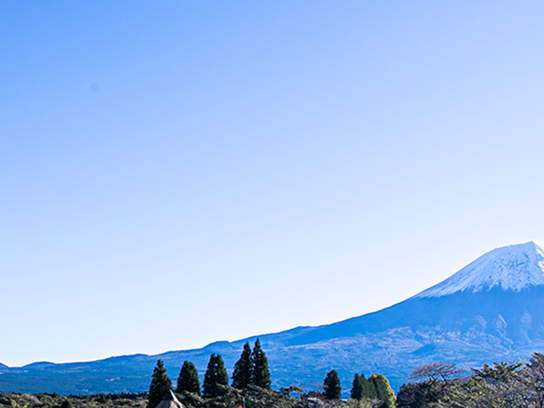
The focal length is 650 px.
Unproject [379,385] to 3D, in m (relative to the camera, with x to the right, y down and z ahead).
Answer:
(12.42, 21.76, 78.72)

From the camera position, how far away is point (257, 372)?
210ft

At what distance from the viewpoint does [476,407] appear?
37.3m

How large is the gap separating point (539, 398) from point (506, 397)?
88.1 inches

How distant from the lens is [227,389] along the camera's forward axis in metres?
60.3

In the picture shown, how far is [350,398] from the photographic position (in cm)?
7318

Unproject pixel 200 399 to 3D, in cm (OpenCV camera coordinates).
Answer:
(-621, 1687, 5497)

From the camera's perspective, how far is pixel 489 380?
1622 inches

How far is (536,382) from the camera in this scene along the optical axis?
3409 centimetres

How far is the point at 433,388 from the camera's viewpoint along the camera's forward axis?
2258 inches

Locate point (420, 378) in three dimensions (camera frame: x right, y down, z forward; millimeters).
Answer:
(15711, 19000, 72108)

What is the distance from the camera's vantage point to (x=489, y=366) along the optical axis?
47612mm

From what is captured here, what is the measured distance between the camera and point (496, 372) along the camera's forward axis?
4369 centimetres
